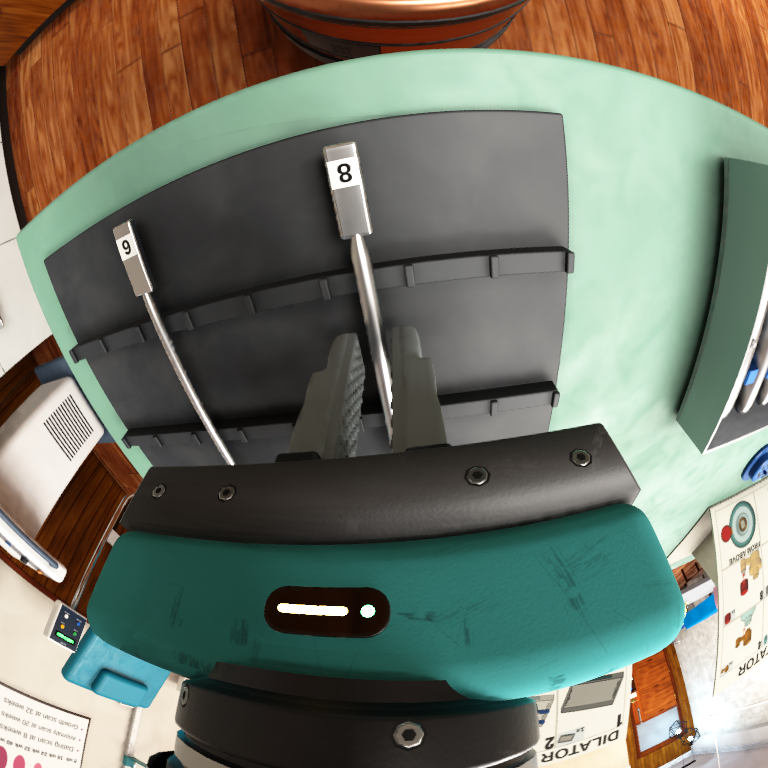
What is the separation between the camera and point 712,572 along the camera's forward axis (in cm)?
31.4

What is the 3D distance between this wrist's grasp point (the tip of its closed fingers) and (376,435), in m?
0.068

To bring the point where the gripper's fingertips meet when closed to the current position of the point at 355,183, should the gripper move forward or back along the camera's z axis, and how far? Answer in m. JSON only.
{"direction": "back", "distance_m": 0.042}

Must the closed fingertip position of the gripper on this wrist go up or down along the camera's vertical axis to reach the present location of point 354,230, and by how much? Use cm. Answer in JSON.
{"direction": "up", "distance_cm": 4.3}

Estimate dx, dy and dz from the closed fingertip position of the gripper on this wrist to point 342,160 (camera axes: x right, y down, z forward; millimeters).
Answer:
(-12, -65, -47)

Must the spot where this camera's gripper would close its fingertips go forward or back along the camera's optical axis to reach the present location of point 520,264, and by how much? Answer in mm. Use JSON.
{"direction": "back", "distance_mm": 19}

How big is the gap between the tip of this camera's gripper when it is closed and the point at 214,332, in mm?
88

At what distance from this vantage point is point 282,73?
0.616 meters

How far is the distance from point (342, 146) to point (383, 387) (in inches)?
4.17

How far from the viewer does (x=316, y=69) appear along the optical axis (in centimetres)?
9.7

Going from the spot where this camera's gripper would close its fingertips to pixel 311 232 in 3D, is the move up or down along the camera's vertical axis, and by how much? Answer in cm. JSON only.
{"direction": "up", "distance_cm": 5.0}

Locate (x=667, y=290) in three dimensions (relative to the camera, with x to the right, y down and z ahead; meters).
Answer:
(0.165, -0.054, 0.145)

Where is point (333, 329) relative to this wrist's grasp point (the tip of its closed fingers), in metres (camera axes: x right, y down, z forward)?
(-0.022, -0.011, 0.011)

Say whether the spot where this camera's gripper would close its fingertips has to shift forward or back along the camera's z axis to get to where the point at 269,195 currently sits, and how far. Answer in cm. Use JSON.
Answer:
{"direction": "back", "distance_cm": 2.6}

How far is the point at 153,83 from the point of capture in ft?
1.871

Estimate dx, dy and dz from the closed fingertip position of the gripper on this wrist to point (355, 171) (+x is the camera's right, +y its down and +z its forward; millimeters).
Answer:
(-8, -62, -44)

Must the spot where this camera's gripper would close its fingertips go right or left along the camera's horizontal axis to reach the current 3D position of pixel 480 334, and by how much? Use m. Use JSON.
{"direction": "right", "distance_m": 0.050}

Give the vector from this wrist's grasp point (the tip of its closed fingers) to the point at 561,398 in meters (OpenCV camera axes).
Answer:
(0.111, 0.024, 0.038)
